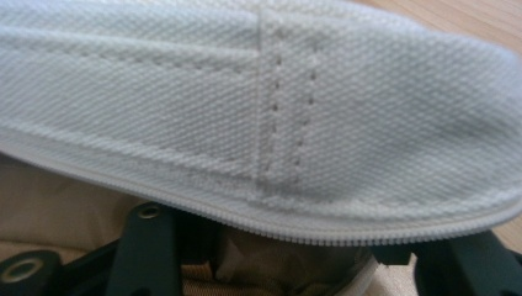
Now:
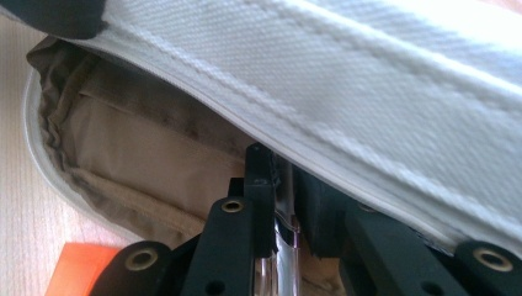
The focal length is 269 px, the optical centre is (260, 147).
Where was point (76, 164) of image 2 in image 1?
out of view
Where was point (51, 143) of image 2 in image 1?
out of view
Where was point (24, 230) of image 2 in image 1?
out of view
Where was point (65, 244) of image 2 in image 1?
out of view
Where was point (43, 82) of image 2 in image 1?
out of view
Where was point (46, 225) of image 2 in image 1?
out of view
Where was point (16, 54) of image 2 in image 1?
out of view
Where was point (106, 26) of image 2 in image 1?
out of view
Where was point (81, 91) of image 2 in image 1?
out of view
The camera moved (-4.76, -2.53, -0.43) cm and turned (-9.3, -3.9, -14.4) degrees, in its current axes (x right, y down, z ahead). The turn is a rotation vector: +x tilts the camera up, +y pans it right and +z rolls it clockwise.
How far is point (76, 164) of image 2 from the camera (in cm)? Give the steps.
In image 1: out of view, so can't triangulate
Depth: about 12.2 cm
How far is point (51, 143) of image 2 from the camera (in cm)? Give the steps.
In image 1: out of view, so can't triangulate
Depth: about 12.1 cm
